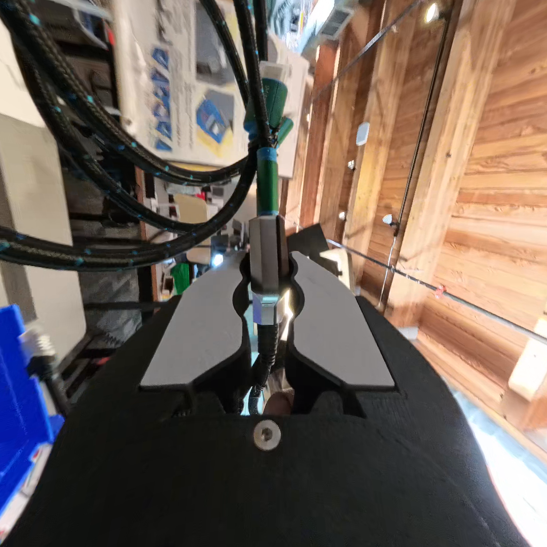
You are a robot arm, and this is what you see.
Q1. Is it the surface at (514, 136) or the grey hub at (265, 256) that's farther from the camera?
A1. The surface at (514, 136)

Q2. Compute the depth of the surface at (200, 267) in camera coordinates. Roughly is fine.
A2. 3.6 metres

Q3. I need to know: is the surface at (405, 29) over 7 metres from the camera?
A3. No

